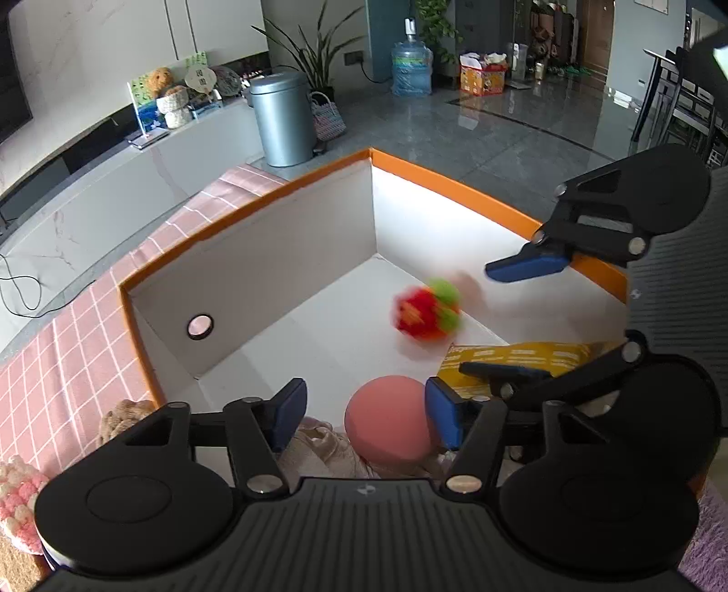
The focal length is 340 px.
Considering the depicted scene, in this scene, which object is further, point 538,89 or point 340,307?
point 538,89

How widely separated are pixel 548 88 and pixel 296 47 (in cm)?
244.6

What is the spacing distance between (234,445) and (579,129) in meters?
2.460

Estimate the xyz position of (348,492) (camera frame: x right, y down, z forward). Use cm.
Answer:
(-0.3, 3.5, 5.7)

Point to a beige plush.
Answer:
[323,449]

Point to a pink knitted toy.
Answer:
(18, 497)

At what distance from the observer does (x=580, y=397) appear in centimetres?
9.8

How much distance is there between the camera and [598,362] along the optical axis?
93mm

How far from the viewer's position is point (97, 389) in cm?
23.5

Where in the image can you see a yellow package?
(514, 360)

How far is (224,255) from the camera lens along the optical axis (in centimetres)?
20.9

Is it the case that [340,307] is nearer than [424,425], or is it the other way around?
[424,425]

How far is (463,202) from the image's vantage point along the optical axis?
215 millimetres

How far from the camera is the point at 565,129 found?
167.7 cm

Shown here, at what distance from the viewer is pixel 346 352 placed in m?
0.250

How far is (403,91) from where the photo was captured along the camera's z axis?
1.971 meters

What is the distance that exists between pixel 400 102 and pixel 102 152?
1.743 meters

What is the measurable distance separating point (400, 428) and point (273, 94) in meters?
1.377

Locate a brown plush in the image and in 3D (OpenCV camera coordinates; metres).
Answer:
[123, 412], at (-0.150, 0.068, 0.165)

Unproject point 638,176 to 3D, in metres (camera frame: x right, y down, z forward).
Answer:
(0.105, -0.049, 0.093)

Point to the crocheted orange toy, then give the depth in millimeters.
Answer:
(426, 310), 235 millimeters

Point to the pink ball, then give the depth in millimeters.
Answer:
(389,426), 126 millimeters

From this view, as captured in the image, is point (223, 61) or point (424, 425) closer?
point (424, 425)
